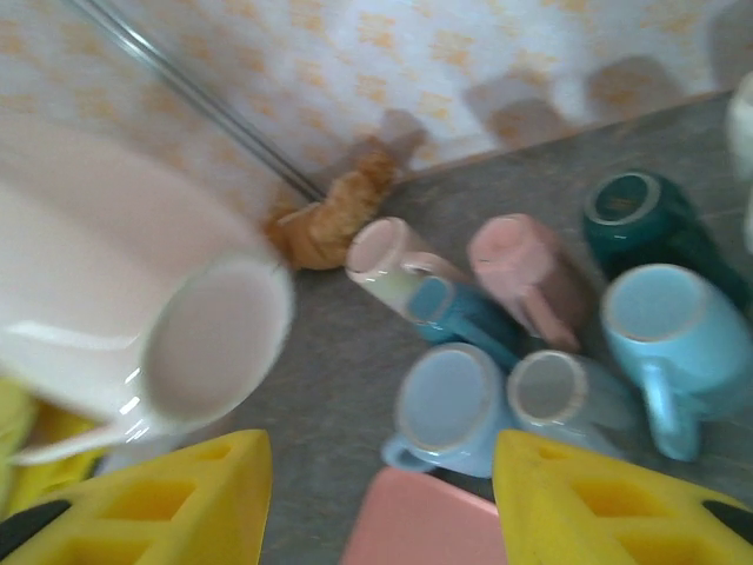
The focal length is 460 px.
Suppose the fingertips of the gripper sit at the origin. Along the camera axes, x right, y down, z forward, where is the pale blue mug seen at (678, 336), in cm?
(17.4, -0.1, 17.5)
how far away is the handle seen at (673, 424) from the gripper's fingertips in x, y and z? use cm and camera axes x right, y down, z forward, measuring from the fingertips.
(18.4, 5.7, 19.4)
